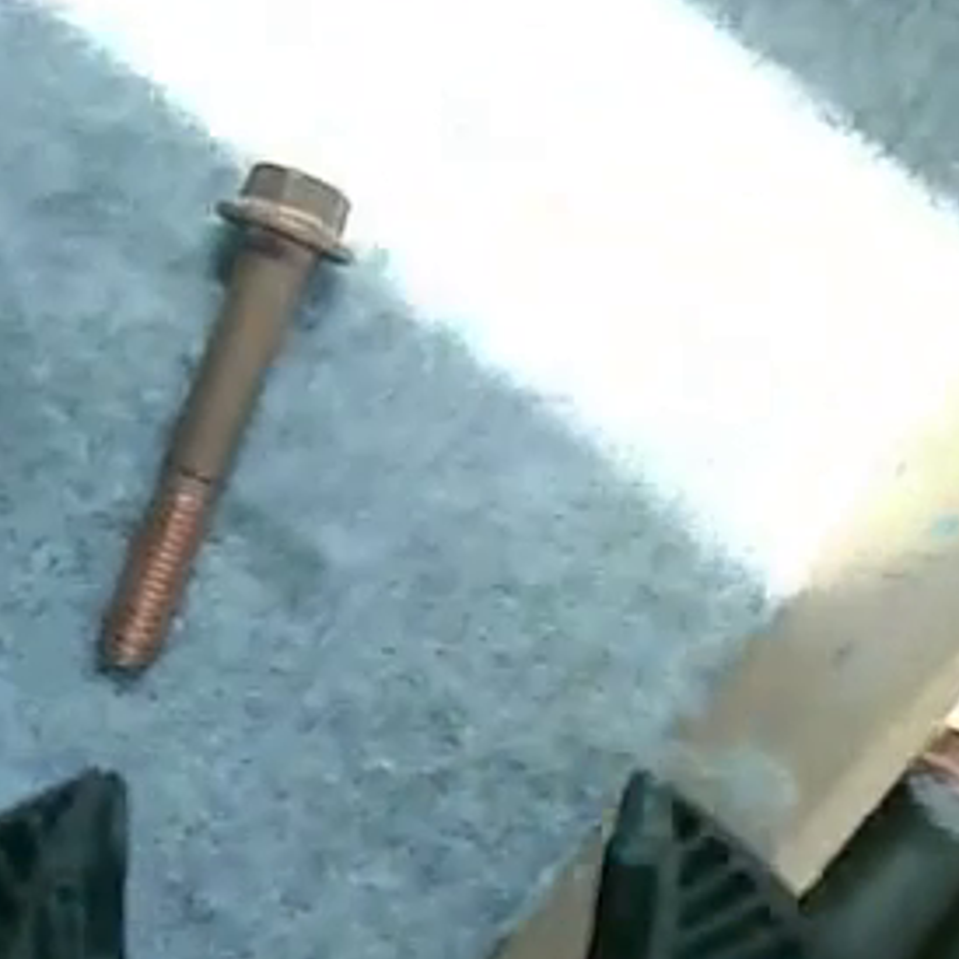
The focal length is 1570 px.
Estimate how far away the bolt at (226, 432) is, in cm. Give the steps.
True size ≈ 6.9 cm
Endpoints: (167, 642), (301, 171)
Size in the image = √((301 - 167)² + (642 - 171)²) = 490 px
Depth = focal length × true size / size in the image = 1570 × 6.9 / 490 = 22.1 cm
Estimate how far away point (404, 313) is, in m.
0.233
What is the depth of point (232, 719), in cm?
23.4
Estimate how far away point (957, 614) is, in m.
0.196
